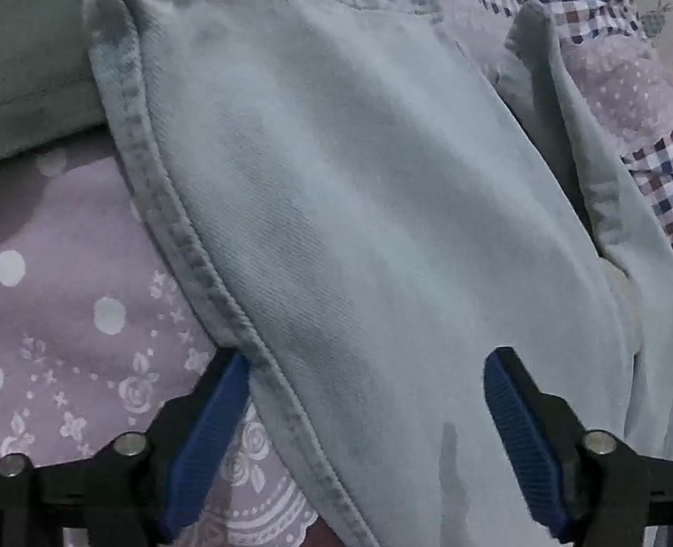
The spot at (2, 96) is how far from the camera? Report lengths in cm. 7.9
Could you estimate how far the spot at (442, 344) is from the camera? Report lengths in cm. 15.5
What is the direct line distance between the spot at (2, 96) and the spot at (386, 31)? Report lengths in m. 0.151
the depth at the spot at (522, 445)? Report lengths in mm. 88
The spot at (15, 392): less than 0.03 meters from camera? no
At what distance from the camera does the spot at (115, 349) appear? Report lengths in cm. 10.1
